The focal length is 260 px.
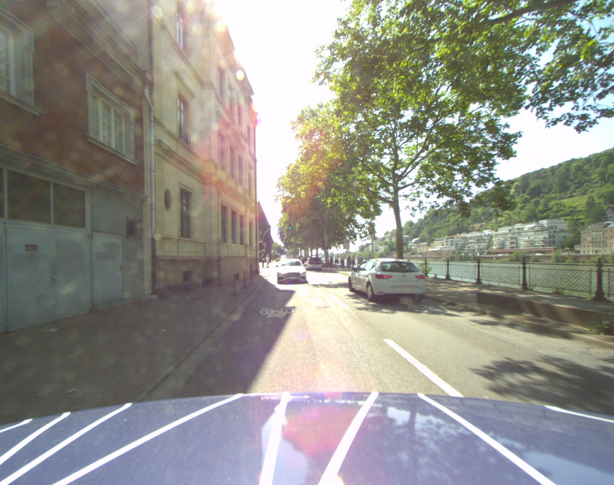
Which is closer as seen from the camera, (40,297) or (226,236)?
(40,297)

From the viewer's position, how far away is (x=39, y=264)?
530 centimetres

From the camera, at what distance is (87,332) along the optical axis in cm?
532

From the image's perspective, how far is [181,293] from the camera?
1034 cm

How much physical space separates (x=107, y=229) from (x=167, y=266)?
108 inches

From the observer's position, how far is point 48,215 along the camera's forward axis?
647cm

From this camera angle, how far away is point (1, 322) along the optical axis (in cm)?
452

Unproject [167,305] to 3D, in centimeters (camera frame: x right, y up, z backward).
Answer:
(-479, -215, -846)

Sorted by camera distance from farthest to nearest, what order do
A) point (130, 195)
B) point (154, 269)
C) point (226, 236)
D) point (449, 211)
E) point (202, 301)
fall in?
1. point (449, 211)
2. point (226, 236)
3. point (202, 301)
4. point (154, 269)
5. point (130, 195)

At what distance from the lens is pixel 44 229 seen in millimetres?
5456

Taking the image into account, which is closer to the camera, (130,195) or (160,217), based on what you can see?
(130,195)

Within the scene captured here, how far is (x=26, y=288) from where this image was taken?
197 inches

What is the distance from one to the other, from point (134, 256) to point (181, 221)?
10.6ft

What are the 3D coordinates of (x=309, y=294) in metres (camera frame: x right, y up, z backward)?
(0.04, -2.19, -10.84)

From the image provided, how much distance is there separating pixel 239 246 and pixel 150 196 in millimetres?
8762

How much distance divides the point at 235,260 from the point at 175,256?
5.58 meters

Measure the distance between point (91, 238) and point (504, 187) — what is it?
67.2 ft

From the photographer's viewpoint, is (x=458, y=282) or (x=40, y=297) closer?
(x=40, y=297)

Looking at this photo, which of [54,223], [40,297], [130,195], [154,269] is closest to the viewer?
[40,297]

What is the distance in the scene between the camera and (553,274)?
33.6 ft

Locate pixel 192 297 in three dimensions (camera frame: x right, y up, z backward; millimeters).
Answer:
(-4759, -2257, -10359)

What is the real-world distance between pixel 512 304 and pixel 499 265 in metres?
6.80

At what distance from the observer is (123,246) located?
7.78 m
